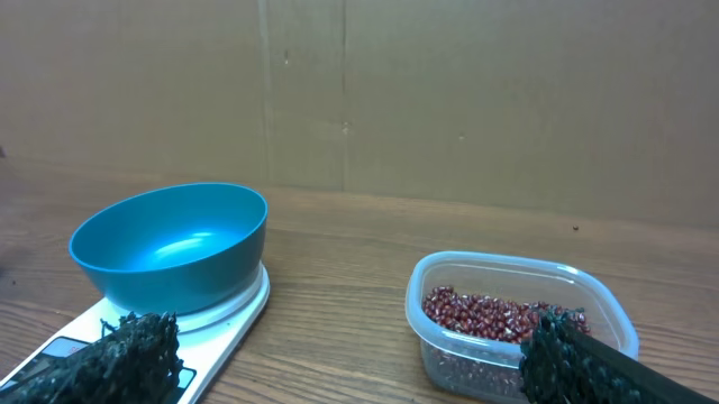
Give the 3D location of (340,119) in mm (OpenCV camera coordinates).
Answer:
(-26, -136, 611)

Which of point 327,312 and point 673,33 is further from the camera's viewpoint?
point 673,33

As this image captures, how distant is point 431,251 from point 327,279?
14.5 centimetres

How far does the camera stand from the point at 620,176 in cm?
53.9

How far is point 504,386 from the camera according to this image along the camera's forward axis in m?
0.26

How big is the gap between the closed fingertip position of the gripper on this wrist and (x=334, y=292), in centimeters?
31.6

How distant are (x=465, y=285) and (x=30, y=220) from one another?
640 millimetres

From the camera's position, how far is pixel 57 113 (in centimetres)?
75.0

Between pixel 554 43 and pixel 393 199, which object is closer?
pixel 554 43

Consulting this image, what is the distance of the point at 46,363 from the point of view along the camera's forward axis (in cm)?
29.1

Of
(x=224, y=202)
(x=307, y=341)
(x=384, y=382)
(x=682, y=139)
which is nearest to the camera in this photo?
(x=384, y=382)

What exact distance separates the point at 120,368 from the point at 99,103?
0.82 meters

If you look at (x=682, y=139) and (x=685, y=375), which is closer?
(x=685, y=375)

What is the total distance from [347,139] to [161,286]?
0.41 m

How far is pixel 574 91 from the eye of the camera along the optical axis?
513 mm

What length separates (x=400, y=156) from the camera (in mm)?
611

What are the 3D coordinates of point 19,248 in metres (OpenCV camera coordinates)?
(-0.448, 0.064, 0.480)

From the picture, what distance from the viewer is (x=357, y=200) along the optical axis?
2.063 ft

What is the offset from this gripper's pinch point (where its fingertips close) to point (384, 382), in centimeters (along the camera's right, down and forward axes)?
(2.3, 11.5, 20.4)

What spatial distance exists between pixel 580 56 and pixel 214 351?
56.9 cm

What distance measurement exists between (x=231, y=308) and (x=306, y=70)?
0.41m

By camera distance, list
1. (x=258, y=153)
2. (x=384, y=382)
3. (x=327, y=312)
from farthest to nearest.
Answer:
(x=258, y=153) → (x=327, y=312) → (x=384, y=382)

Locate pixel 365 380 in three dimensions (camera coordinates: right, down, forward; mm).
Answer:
(8, 149, 300)

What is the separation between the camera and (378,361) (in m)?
0.32

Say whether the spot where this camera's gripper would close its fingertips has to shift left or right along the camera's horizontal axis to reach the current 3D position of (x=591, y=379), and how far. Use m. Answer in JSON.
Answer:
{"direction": "right", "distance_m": 0.048}

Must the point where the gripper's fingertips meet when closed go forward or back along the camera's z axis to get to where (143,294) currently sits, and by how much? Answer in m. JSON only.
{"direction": "forward", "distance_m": 0.185}

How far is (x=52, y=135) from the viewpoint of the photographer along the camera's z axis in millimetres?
776
